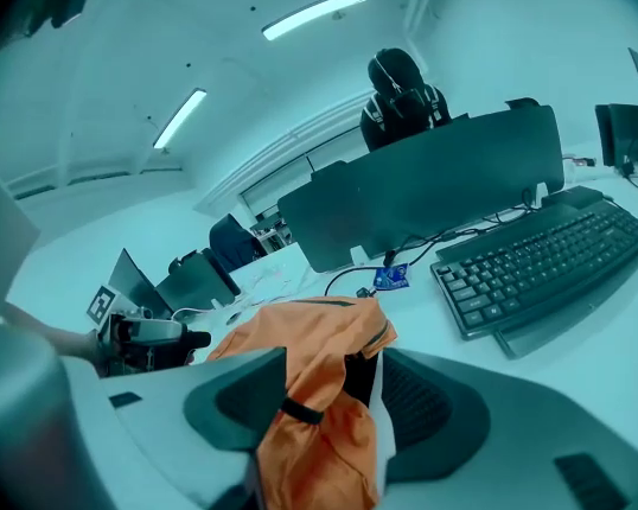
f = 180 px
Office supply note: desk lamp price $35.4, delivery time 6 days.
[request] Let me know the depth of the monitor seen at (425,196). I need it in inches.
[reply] About 14.1 inches.
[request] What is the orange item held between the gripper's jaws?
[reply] It is a piece of orange fabric, possibly a garment or a bag.
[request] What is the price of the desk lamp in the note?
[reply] The desk lamp costs $35.4.
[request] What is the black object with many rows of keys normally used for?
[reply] Typing on a computer
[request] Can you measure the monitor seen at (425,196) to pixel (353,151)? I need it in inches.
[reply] About 126.4 inches.
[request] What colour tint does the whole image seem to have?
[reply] A teal or blue-green tint
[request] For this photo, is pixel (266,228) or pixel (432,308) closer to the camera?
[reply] Pixel (432,308).
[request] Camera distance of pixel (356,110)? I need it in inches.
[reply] About 94.2 inches.
